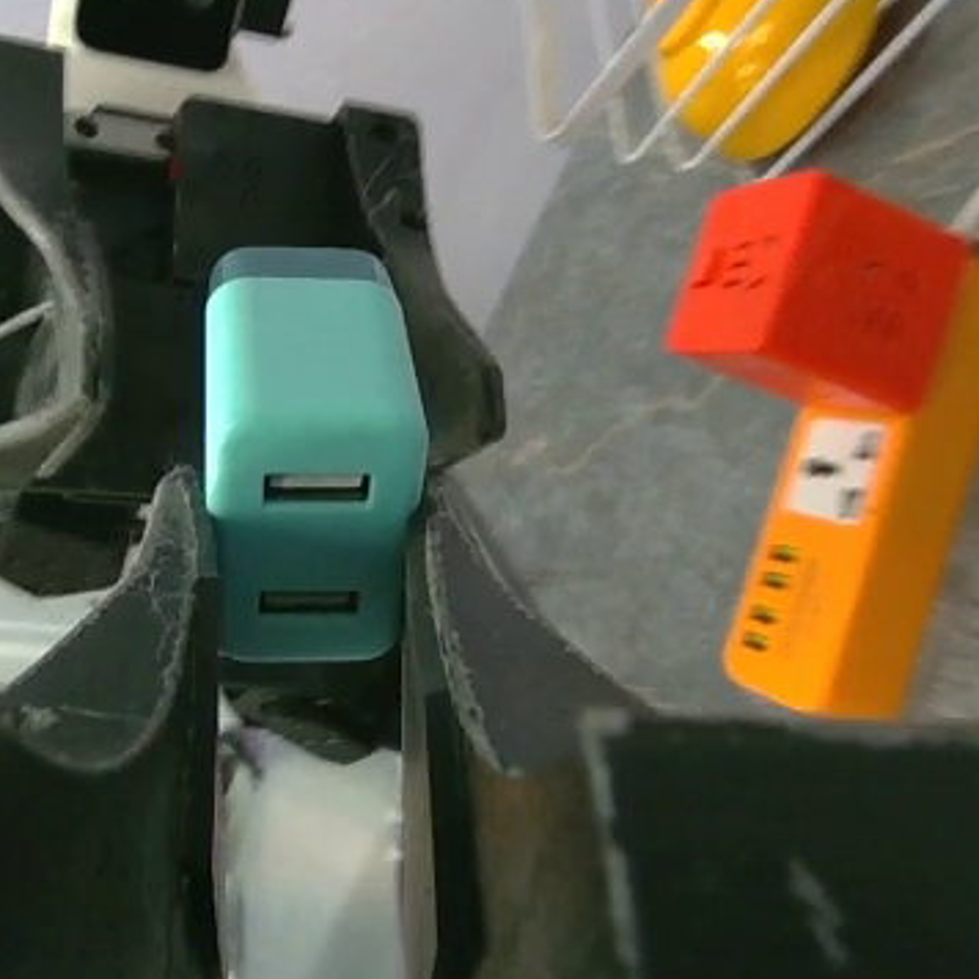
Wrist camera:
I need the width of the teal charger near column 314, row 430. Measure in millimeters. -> 26 mm
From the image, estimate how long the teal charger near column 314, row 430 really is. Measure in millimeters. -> 56 mm
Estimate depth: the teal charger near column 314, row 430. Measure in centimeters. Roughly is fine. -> 12 cm
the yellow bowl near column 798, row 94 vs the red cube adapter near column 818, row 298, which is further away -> The yellow bowl
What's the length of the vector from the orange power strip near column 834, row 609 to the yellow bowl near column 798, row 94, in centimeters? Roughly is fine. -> 22 cm
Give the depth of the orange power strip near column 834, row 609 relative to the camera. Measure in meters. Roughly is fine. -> 0.34 m
